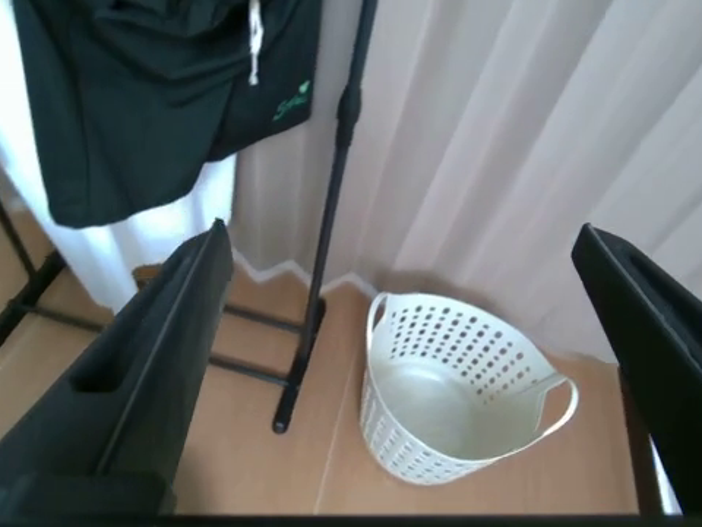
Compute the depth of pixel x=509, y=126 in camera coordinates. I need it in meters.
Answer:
About 0.91 m
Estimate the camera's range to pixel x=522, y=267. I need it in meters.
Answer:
About 1.22 m
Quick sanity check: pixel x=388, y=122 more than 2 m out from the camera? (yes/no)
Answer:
No
